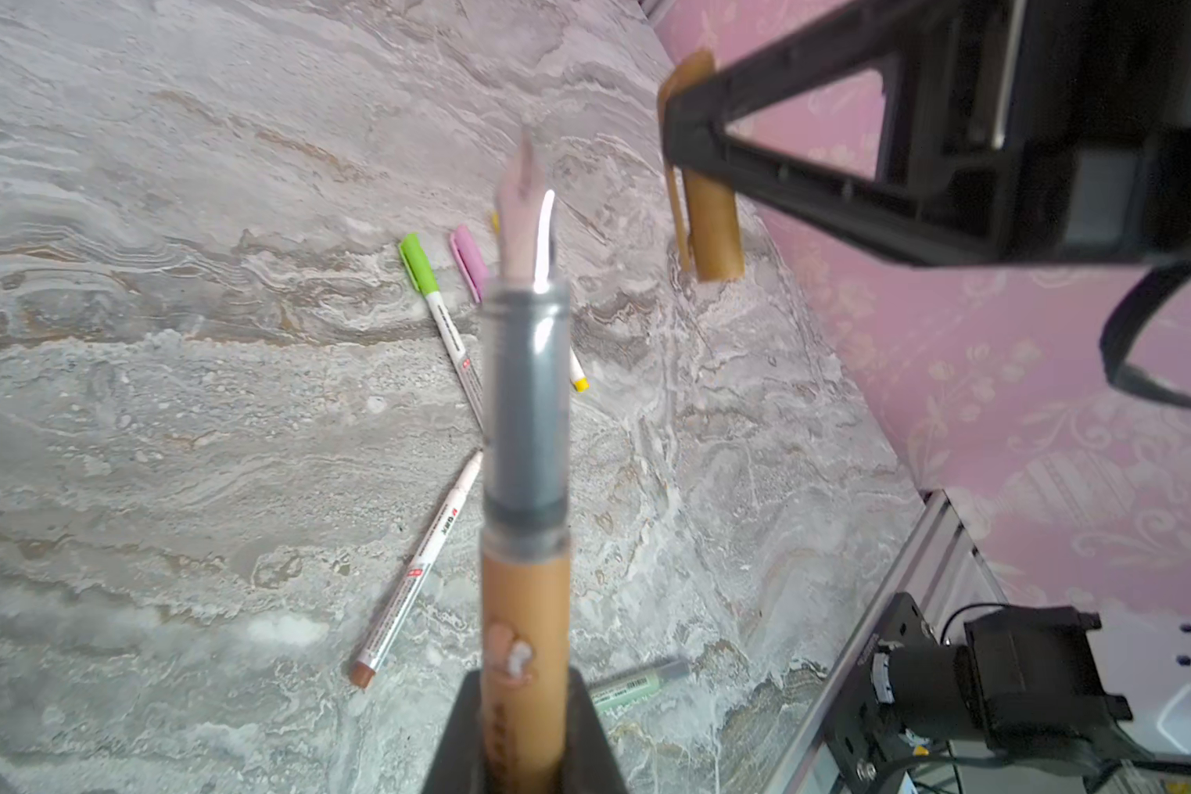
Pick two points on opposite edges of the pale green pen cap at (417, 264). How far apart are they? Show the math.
Physical span: about 3.8 cm
Endpoints: (405, 237), (430, 293)
Span in pixels = sqrt((430 - 405)^2 + (293 - 237)^2) = 61 px
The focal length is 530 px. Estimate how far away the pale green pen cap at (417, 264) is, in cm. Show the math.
Distance from the camera = focal length * physical span / span in pixels = 530 * 3.8 / 61 = 33.0 cm
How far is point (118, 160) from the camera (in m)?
0.273
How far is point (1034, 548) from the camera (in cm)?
60.5
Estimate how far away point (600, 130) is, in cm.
53.8
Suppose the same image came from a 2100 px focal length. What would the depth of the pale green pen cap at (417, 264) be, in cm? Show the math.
Distance from the camera = focal length * physical span / span in pixels = 2100 * 3.8 / 61 = 130.8 cm
